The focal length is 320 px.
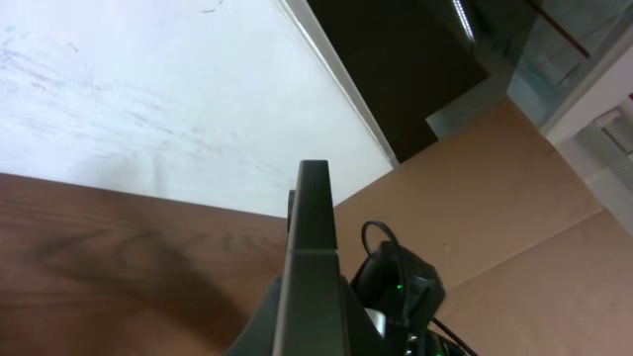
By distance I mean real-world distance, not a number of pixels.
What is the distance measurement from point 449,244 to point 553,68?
292.0 cm

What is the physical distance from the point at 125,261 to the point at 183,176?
0.534 ft

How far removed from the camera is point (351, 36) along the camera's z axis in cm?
86.3

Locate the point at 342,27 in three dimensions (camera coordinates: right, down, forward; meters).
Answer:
(0.062, -0.401, 0.850)

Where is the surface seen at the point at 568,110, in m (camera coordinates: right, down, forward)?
(1.896, -0.518, 2.422)

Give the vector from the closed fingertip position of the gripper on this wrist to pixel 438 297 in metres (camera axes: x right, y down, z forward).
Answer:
(0.105, 0.070, 0.185)

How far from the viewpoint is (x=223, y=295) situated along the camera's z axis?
0.56m

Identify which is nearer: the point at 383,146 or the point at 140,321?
the point at 140,321

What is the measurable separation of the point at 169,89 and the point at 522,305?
1.00 m

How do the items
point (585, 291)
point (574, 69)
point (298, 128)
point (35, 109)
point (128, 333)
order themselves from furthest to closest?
point (574, 69), point (585, 291), point (298, 128), point (128, 333), point (35, 109)

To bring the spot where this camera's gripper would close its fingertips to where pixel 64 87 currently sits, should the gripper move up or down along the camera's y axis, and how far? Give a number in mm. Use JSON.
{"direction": "up", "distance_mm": 122}

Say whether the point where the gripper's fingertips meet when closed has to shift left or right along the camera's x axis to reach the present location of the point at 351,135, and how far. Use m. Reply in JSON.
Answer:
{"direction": "right", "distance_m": 0.074}

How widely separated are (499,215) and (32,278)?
102.3 cm

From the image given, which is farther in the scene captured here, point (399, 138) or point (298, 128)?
point (399, 138)

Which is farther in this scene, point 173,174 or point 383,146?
point 383,146

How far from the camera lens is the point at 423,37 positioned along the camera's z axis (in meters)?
0.92

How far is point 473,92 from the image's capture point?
1.13m

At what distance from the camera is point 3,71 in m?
0.27

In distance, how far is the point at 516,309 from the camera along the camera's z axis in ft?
2.89

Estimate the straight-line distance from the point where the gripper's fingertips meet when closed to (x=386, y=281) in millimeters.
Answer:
202

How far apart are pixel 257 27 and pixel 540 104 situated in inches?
139.97

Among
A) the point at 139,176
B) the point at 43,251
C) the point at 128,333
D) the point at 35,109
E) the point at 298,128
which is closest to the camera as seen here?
the point at 35,109

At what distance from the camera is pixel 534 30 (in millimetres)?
3048

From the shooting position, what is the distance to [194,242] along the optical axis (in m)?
0.57

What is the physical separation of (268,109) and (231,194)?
0.854ft

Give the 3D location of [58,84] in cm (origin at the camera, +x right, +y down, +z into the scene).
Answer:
(-24.8, -8.9, 30.2)

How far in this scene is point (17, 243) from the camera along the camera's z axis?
327mm
